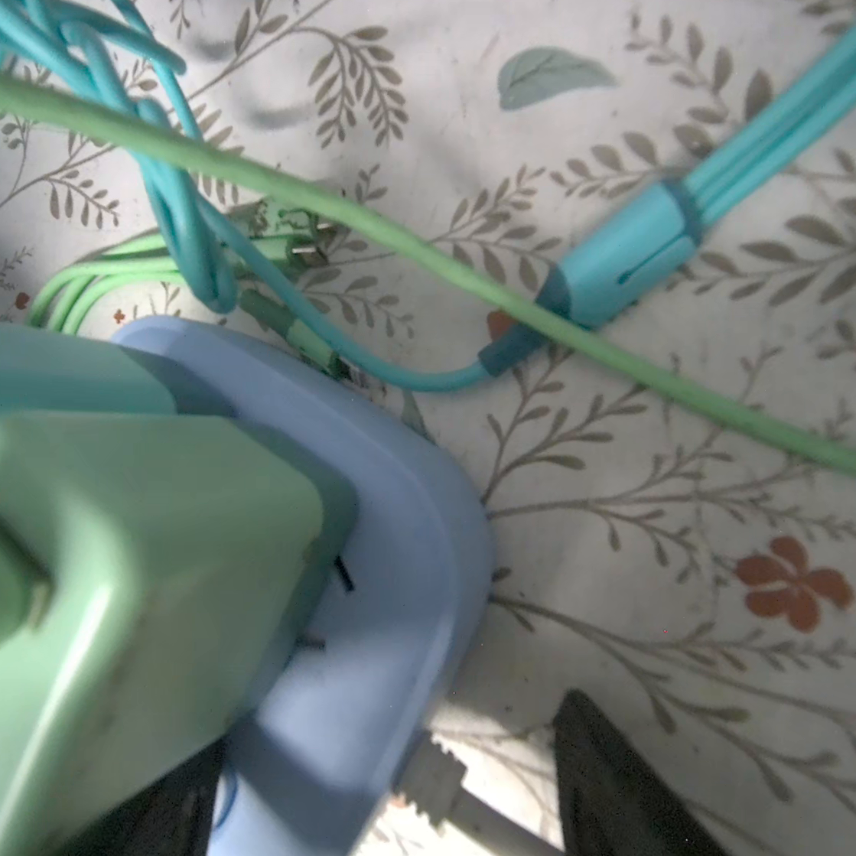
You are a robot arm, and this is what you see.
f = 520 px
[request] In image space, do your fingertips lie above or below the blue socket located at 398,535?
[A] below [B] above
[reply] [A] below
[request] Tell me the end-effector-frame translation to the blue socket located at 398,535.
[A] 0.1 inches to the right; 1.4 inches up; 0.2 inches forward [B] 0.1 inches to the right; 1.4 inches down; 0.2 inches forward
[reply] [A] 0.1 inches to the right; 1.4 inches up; 0.2 inches forward
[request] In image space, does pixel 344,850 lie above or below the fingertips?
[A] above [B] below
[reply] [B] below
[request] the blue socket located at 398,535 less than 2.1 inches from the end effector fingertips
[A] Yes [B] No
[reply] [A] Yes
